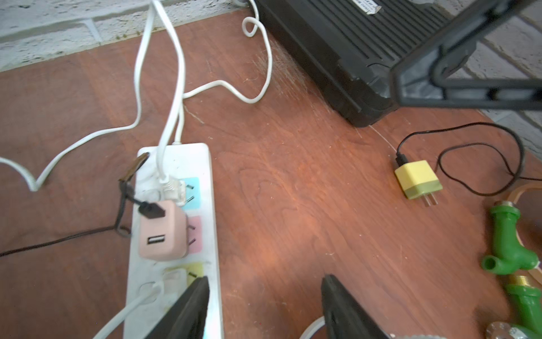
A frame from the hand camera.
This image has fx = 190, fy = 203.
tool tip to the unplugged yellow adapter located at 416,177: 10.6 in
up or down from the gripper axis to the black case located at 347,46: up
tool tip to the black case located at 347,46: 12.0 in
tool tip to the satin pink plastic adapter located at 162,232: 3.9 in
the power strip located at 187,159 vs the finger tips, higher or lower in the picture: higher
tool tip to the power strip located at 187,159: 6.6 in
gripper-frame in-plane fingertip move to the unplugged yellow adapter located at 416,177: 8.2 in right; 1.4 in down
